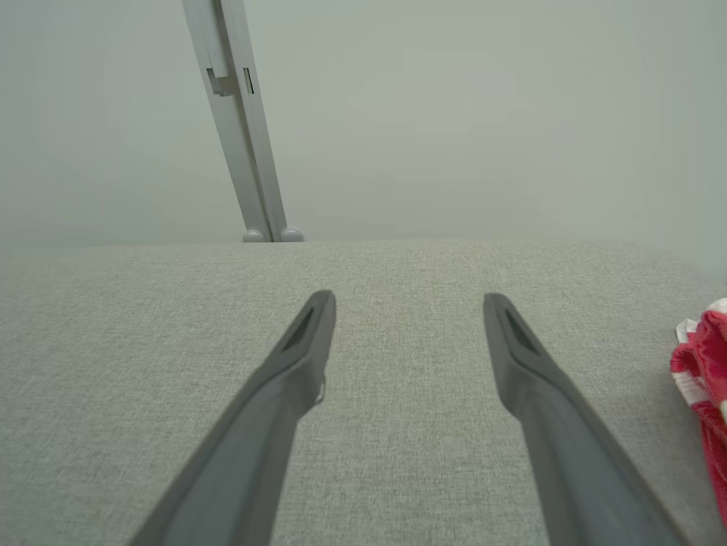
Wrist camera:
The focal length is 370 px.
How far does the point at (126, 310) lie from the point of view of this shot?
(A) 16.8 centimeters
(B) 54.9 centimeters
(C) 9.3 centimeters
(D) 30.4 centimeters
D
The point at (663, 98) or the point at (392, 269): which one is nearer the camera?
(A) the point at (663, 98)
(B) the point at (392, 269)
B
the depth at the point at (195, 312)?
(A) 46.6 centimeters
(B) 29.5 centimeters
B
The point at (611, 337) from the point at (663, 98), distance?
(A) 52.6 centimeters
(B) 27.3 centimeters
(C) 14.2 centimeters
(D) 101.3 centimeters
A
The point at (611, 337) is how far from the camera?
(A) 44.7 centimeters
(B) 24.9 centimeters
B
What is the distance between the point at (324, 39) and the point at (195, 312), measured point to point?
(A) 22.0 centimeters
(B) 43.9 centimeters
B
